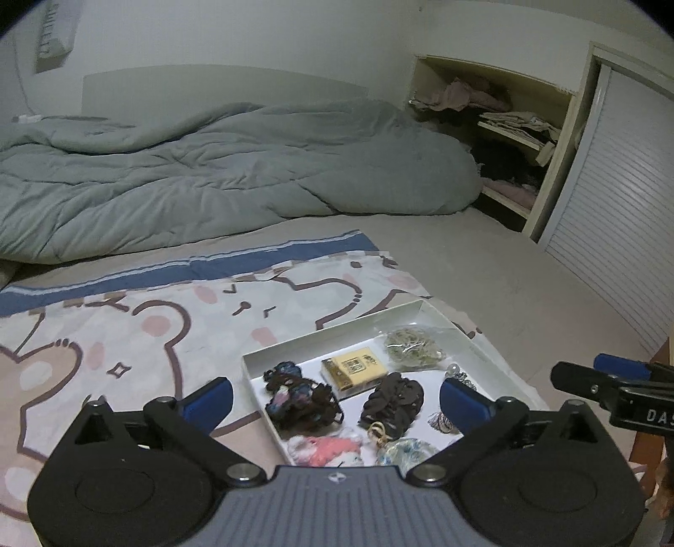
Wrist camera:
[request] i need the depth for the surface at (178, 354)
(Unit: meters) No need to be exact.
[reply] 0.39 meters
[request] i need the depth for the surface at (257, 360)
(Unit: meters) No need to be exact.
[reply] 0.38 meters
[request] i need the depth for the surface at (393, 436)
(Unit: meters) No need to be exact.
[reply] 0.34 meters
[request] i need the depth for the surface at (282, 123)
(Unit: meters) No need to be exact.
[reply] 0.88 meters
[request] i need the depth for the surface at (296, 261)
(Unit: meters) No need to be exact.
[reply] 0.60 meters
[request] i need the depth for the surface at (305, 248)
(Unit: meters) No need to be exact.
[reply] 0.66 meters
